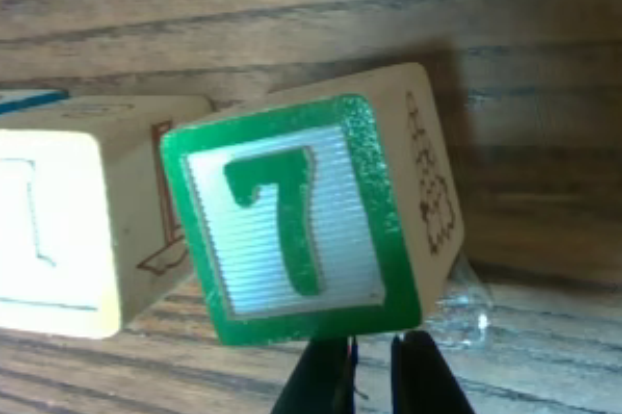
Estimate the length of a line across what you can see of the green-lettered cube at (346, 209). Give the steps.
True size ≈ 3.7 cm
Opposite edges: (190, 246), (449, 185)
Size in the image = √((449 − 190)² + (246 − 185)²) = 266 px
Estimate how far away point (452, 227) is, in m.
0.10
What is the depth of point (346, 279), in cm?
8.2
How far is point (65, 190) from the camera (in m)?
0.09
